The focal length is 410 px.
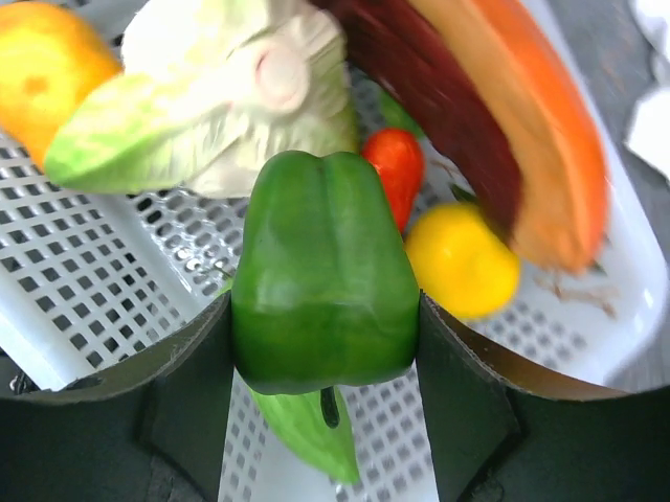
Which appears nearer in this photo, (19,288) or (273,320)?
(273,320)

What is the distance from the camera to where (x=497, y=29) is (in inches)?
6.32

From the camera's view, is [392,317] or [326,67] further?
[326,67]

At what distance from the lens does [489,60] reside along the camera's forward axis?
0.552 ft

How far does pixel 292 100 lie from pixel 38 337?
0.475 ft

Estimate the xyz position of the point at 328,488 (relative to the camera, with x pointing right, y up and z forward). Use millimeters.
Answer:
(-3, -133, 227)

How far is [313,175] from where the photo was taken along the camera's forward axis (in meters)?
0.143

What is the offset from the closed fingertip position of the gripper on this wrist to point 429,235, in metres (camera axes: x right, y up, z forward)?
(0.059, 0.030, 0.091)

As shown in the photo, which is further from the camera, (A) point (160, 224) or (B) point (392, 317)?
(A) point (160, 224)

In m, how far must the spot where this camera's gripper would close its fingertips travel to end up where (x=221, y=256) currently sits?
0.137

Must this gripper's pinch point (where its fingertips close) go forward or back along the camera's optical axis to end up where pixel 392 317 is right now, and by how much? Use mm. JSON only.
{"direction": "back", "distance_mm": 24}

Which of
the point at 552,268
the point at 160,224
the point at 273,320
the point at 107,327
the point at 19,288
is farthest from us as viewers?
the point at 160,224

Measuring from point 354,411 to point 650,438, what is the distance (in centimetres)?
24.0

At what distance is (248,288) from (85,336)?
0.339ft

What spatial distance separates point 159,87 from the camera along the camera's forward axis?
0.583 ft

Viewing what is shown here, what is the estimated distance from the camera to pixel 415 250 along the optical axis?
246 mm

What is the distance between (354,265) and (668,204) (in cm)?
33.6

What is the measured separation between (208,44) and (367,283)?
5.00 inches

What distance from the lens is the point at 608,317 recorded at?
21.7cm

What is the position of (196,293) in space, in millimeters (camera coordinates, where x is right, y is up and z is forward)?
(-88, -27, 262)

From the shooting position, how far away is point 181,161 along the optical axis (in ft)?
0.610

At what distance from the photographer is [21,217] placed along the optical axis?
0.185m

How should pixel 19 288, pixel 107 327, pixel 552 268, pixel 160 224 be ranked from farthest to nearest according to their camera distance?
pixel 160 224 > pixel 552 268 > pixel 107 327 > pixel 19 288

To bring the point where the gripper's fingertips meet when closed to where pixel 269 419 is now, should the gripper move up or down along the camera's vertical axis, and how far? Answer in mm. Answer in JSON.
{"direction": "down", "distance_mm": 69}

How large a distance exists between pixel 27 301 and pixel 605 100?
1.269ft

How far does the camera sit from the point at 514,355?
92 mm

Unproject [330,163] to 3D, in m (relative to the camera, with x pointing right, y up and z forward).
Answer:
(-0.001, 0.032, 0.148)
